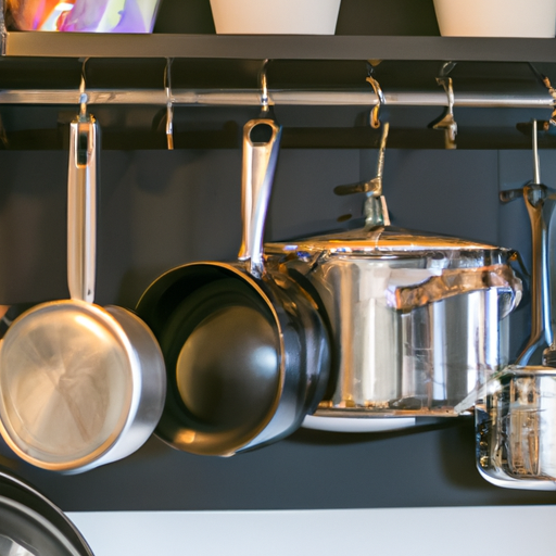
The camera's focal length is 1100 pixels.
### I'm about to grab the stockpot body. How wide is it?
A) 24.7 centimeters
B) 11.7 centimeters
A) 24.7 centimeters

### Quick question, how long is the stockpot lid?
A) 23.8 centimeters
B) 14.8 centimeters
A) 23.8 centimeters

